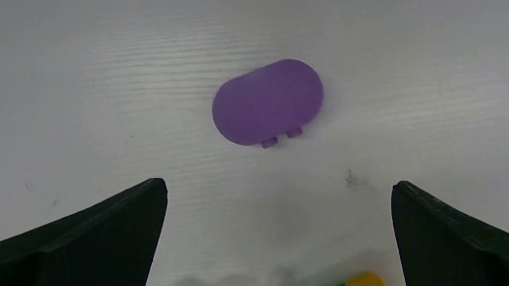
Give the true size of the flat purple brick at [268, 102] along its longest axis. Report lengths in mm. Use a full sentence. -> The length of the flat purple brick at [268, 102] is about 61 millimetres.
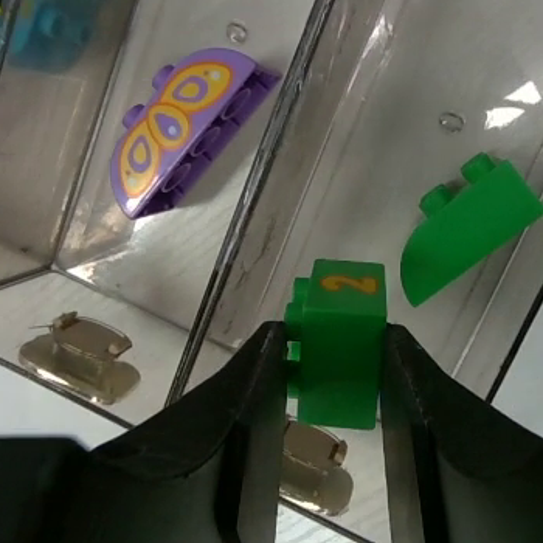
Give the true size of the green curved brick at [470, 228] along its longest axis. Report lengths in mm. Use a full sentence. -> The length of the green curved brick at [470, 228] is about 42 millimetres.
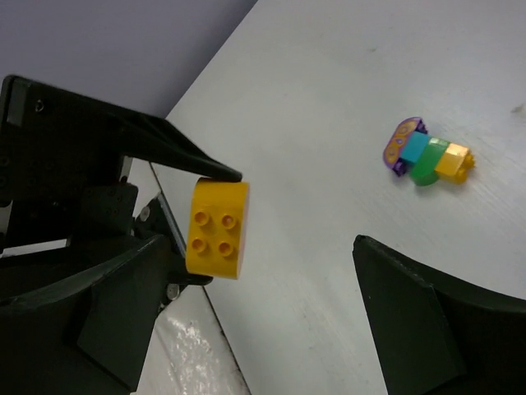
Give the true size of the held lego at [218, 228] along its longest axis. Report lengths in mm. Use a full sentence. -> The length of the held lego at [218, 228] is about 57 millimetres.
